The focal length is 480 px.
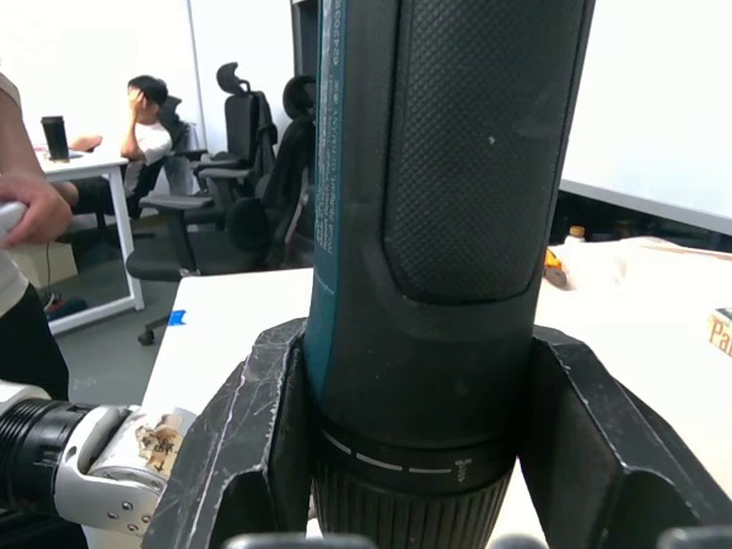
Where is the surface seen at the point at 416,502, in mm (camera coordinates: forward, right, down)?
(73, 8, 35)

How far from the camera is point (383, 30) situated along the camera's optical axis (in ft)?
0.19

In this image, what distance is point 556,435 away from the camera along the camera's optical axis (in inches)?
2.68

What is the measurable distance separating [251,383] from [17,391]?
25.6 cm

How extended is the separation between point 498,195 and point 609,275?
2.243ft

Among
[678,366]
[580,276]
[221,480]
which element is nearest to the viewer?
[221,480]

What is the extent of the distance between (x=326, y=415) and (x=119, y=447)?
0.20m

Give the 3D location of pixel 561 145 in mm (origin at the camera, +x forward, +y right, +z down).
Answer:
(63, 26, -17)

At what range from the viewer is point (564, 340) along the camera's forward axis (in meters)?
0.07

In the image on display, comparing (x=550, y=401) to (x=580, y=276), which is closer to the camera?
(x=550, y=401)

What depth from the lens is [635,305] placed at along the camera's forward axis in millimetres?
570

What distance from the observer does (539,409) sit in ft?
0.24

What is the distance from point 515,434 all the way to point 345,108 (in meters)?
0.06

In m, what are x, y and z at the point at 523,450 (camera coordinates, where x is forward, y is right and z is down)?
(0.081, 0.027, 0.030)

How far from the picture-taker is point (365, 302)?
65mm

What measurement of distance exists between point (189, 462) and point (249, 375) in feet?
0.05

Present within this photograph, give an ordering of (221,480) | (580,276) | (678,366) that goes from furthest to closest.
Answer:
1. (580,276)
2. (678,366)
3. (221,480)

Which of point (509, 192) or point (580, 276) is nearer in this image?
point (509, 192)

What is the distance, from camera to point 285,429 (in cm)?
6.3

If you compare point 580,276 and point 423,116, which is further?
point 580,276

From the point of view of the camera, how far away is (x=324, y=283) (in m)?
0.07

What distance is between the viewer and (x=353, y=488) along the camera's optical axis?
76 mm

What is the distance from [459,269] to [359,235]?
0.54 inches
